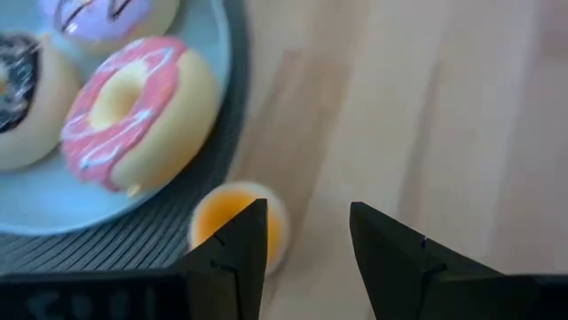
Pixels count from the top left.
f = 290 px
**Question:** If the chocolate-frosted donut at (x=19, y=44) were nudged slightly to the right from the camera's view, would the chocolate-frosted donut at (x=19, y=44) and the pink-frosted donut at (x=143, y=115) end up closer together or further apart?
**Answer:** Closer together

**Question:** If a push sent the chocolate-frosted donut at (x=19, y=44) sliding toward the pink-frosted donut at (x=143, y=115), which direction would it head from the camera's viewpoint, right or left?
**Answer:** Right

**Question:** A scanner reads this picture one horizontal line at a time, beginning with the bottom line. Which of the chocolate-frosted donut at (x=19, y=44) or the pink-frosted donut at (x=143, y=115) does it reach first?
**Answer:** The pink-frosted donut

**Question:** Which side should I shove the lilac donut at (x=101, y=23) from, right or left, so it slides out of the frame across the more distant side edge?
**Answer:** Left

